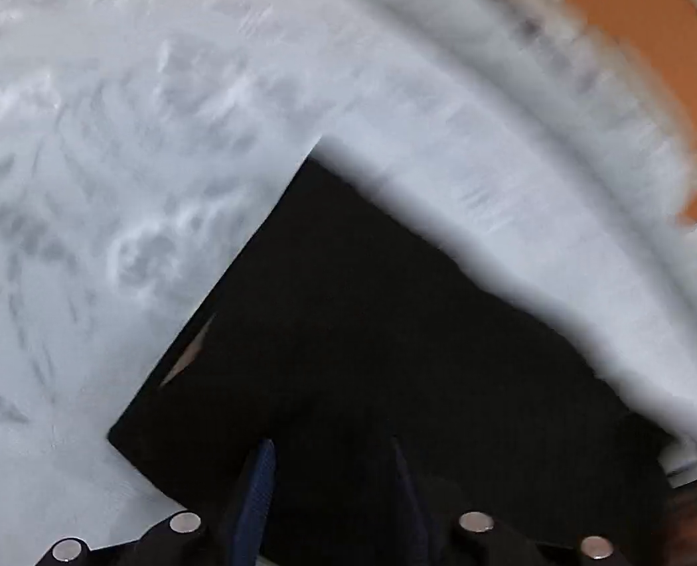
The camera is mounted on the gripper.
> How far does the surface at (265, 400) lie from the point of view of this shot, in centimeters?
13.9 cm.
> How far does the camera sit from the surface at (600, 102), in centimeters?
104.1 cm.
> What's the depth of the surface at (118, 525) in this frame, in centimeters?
9.4 cm.
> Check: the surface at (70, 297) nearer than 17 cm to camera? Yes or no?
Yes.
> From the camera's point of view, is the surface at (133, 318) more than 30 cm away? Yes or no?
No.
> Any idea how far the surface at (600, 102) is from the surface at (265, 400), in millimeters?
1390 mm.
